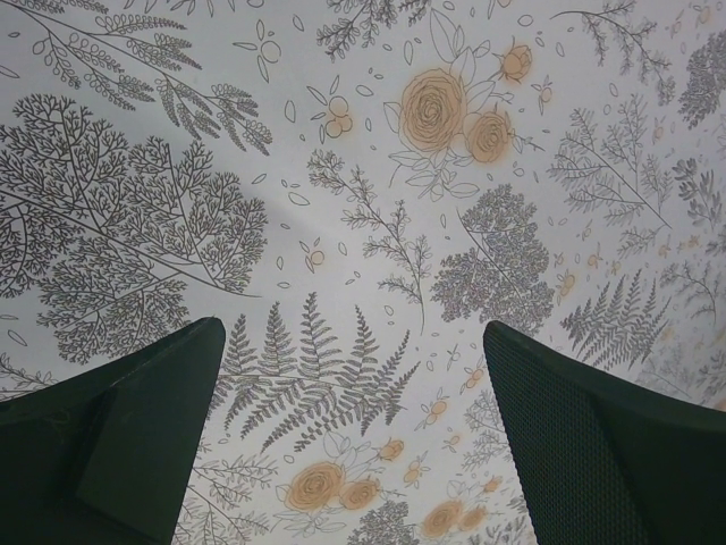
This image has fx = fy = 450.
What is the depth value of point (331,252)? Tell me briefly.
The depth is 225 mm.
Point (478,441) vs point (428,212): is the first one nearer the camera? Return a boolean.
False
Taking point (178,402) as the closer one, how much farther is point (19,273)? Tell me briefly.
Roughly 52 mm.
